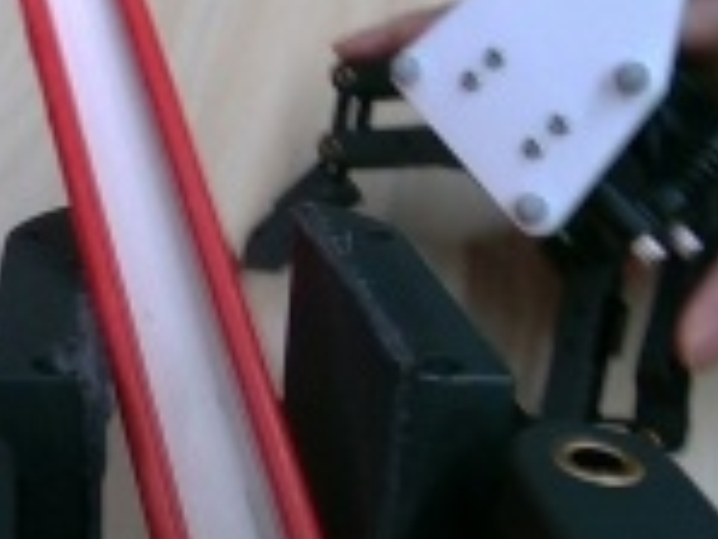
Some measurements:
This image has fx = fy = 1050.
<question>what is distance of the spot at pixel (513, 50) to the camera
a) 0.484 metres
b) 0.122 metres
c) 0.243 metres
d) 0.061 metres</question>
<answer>c)</answer>
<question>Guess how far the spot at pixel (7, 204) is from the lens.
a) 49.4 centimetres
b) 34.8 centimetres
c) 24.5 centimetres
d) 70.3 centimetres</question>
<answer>b)</answer>
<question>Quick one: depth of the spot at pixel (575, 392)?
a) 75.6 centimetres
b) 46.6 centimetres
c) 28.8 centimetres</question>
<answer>c)</answer>
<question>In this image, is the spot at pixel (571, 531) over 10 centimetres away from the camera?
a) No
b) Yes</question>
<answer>a)</answer>
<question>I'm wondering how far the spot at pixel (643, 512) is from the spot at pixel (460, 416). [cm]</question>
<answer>1.3 centimetres</answer>
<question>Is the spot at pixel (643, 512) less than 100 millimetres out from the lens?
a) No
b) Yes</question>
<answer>b)</answer>
